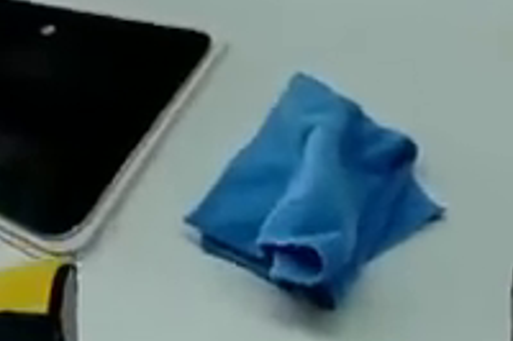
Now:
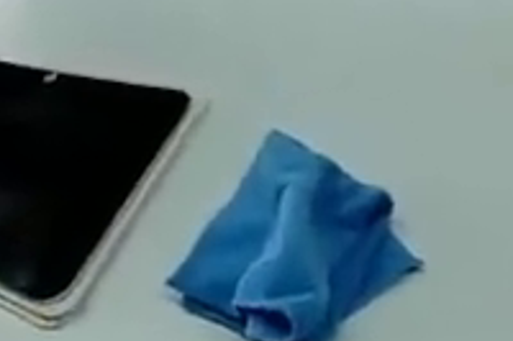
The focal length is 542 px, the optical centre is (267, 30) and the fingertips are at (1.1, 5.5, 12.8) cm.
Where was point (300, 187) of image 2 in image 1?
[328, 128]
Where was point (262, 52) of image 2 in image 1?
[282, 0]
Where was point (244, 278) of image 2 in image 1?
[271, 215]
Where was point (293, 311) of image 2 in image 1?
[323, 249]
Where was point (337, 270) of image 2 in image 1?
[363, 212]
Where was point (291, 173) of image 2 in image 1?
[317, 114]
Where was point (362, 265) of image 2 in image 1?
[387, 209]
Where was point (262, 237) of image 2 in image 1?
[287, 177]
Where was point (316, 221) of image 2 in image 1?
[344, 163]
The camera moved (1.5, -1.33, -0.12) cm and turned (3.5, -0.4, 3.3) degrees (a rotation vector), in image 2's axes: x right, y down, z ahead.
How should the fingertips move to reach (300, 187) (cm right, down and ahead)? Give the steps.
Match in image 1: (328, 128)
Lens distortion: small
Without the rotation = (328, 128) rotated by (-3.5, 0.4, -3.3) degrees = (339, 159)
Disparity in x = 339 − 300 = 39 px
Pixels from centre = 339 − 267 = 72 px
Depth = (focal length × move right − pixels from centre × move ahead) / disparity = (542 × 1.5 − 72 × (-0.12)) / 39 = (813 − (-8.64)) / 39 = 821.64 / 39 = 21.1 cm
Right of the camera ≈ 1.3 cm
Down from the camera ≈ 6.3 cm
From the fingertips = (right, down, depth) − fingertips = (1.3, 6.3, 21.1) − (1.1, 5.5, 12.8) = (0.2, 0.8, 8.3) cm
Between the fingers? no
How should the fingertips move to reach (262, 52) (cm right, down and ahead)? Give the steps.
Match in image 1: (282, 0)
Lens distortion: small
Without the rotation = (282, 0) rotated by (-3.5, 0.4, -3.3) degrees = (285, 32)
Disparity in x = 285 − 262 = 23 px
Pixels from centre = 285 − 267 = 18 px
Depth = (focal length × move right − pixels from centre × move ahead) / disparity = (542 × 1.5 − 18 × (-0.12)) / 23 = (813 − (-2.16)) / 23 = 815.16 / 23 = 35.4 cm
Right of the camera = (x − centre x) × depth / focal length = (262 − 267) × 35.4 / 542 = -0.3 cm
Down from the camera = (y − centre y) × depth / focal length = (52 − 30) × 35.4 / 542 = 1.4 cm
From the fingertips = (right, down, depth) − fingertips = (-0.3, 1.4, 35.4) − (1.1, 5.5, 12.8) = (-1.4, -4.1, 22.6) cm
Between the fingers? no
